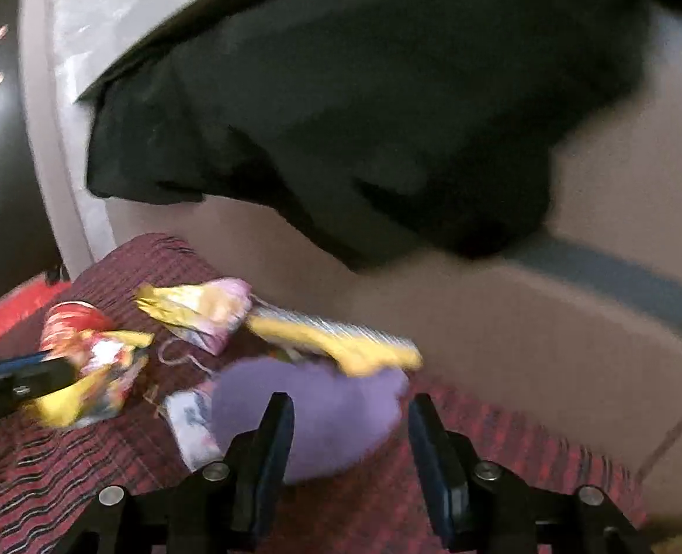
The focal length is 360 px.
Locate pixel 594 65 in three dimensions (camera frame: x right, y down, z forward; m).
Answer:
(0.073, -0.065, 0.073)

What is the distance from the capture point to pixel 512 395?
0.200 m

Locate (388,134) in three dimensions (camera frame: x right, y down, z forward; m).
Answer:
(0.020, -0.061, 0.144)

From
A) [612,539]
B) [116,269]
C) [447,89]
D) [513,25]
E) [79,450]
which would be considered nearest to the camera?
[612,539]

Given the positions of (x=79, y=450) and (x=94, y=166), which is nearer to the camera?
(x=79, y=450)

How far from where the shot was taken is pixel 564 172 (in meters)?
0.134

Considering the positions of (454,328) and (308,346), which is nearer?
(308,346)

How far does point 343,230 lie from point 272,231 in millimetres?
141

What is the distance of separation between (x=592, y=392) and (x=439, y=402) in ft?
0.333

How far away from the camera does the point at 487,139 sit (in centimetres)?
11.2

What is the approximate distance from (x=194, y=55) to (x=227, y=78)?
0.093 metres

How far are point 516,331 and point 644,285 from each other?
79 mm

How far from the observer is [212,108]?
229 millimetres

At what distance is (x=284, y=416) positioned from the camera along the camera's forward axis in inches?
4.01

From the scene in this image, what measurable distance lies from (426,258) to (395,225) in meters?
0.057

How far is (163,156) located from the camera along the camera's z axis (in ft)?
1.100

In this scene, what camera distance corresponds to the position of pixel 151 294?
0.286 meters

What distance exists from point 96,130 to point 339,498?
22.08 inches

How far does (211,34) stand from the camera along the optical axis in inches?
8.84

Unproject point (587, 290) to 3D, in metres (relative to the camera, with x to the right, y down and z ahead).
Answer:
(0.124, 0.004, 0.151)

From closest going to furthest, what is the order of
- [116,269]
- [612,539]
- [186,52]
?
[612,539]
[186,52]
[116,269]

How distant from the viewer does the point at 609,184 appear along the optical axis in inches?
4.80
